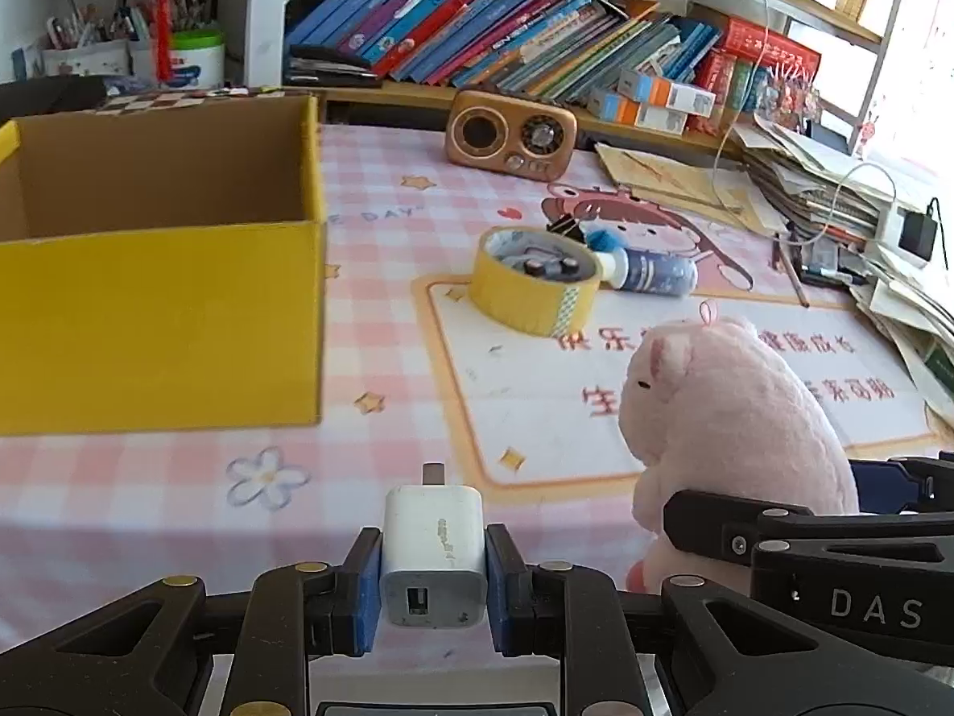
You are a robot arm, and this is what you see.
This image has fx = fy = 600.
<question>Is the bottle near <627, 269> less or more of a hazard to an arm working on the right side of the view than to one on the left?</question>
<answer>More.</answer>
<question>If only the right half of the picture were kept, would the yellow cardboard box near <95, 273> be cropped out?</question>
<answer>Yes.</answer>
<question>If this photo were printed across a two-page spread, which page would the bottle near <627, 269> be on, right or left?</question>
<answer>Right.</answer>
